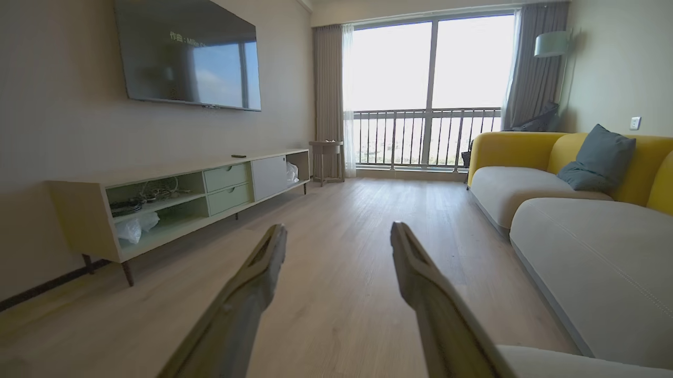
is the camera less than 200 cm away from point (326, 180)
Return JSON. -> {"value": false}
Measured from the camera, is point (186, 123) farther than point (395, 338)? Return JSON. -> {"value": true}
What's the distance from my viewpoint to point (474, 177)? (in centimeters) Return JSON. -> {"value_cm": 227}
Point (315, 144) and point (83, 297): which one is nearer to the camera? Return JSON. -> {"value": "point (83, 297)"}
how far away is point (498, 308) from the camera in this shot
(in centimeters) Return JSON. -> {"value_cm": 98}
How far from point (326, 180) is point (186, 123)? (in centimeters) Return JSON. -> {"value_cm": 176}
Kindly provide the distance between point (498, 308) and point (395, 338). (in centimeters) Return JSON. -> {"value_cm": 44}
